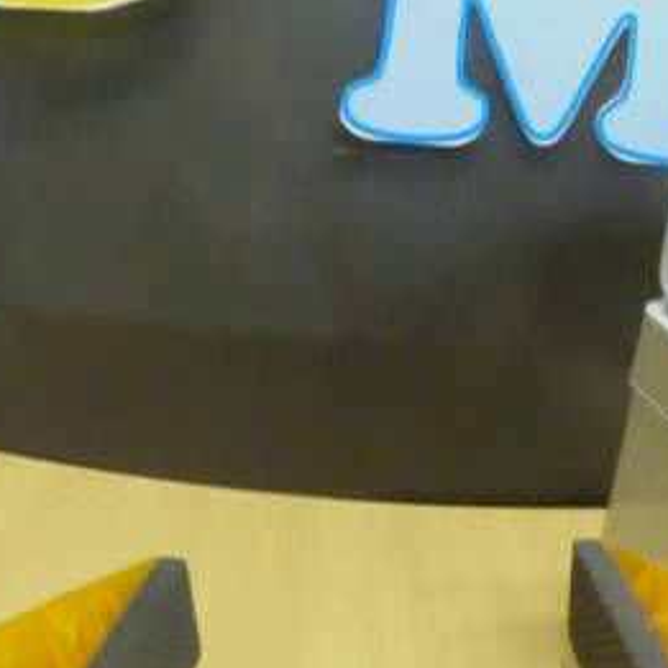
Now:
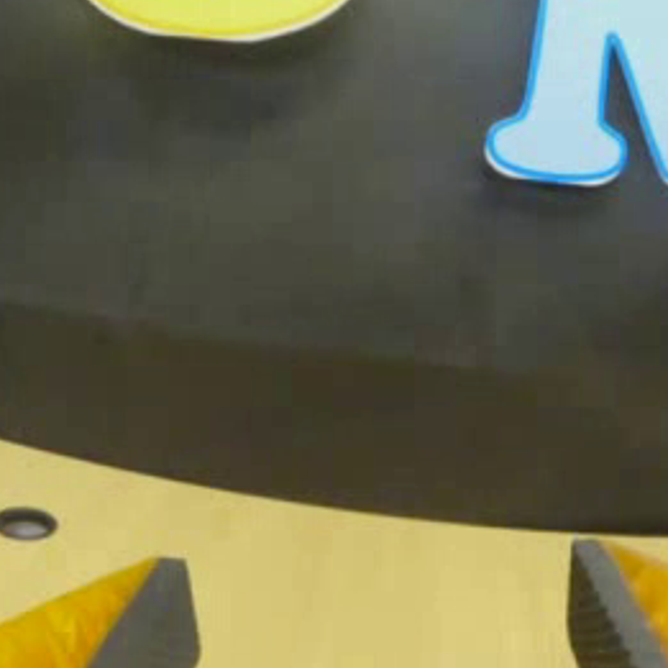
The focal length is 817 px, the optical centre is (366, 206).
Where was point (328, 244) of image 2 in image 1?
[184, 215]
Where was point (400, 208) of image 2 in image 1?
[256, 177]
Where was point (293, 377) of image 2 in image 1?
[157, 352]
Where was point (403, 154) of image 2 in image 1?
[258, 122]
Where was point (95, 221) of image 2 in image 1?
out of view
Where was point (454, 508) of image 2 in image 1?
[331, 481]
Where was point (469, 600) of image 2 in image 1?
[355, 576]
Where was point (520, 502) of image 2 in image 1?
[384, 476]
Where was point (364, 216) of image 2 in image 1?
[219, 185]
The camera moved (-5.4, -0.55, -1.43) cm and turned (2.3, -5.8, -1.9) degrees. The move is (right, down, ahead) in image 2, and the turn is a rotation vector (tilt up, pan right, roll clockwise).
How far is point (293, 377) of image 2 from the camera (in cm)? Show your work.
In image 1: (157, 352)
Lens distortion: too large to triangulate
Depth ≈ 73.3 cm
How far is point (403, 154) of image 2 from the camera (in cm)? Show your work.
In image 1: (258, 122)
Lens distortion: too large to triangulate
Depth ≈ 72.0 cm
